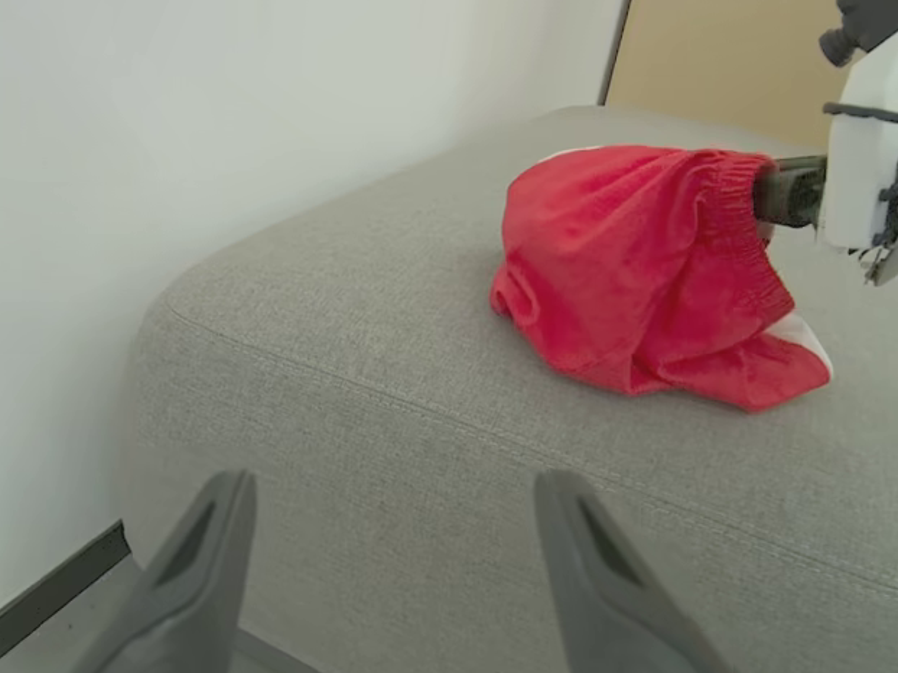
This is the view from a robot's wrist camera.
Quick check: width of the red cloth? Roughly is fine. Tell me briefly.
The real-world width of the red cloth is close to 15 cm.
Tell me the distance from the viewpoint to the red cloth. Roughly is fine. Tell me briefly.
The depth of the red cloth is 36 cm.
